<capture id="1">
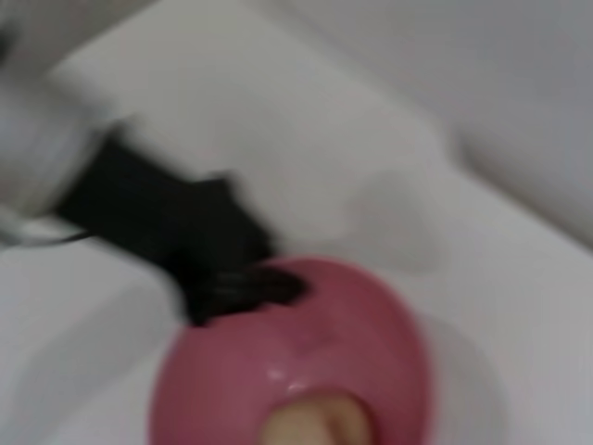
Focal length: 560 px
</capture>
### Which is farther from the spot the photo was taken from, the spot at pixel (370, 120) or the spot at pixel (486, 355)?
The spot at pixel (370, 120)

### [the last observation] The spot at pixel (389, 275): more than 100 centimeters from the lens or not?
Nope

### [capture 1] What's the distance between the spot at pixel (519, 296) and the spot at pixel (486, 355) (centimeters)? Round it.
5 centimeters

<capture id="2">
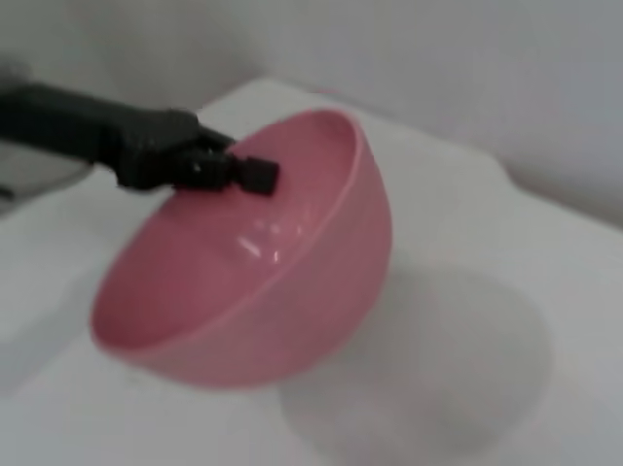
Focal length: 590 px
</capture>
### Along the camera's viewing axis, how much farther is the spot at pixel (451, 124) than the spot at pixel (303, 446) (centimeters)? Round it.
16 centimeters

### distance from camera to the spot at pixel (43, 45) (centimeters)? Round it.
87 centimeters

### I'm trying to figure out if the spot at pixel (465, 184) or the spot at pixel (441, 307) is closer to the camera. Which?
The spot at pixel (441, 307)

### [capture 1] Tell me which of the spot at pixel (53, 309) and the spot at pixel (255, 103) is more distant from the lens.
The spot at pixel (255, 103)

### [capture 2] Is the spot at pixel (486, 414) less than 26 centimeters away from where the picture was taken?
Nope

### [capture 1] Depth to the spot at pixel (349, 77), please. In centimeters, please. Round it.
57 centimeters

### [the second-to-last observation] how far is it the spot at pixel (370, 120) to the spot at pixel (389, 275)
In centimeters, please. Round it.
17 centimeters

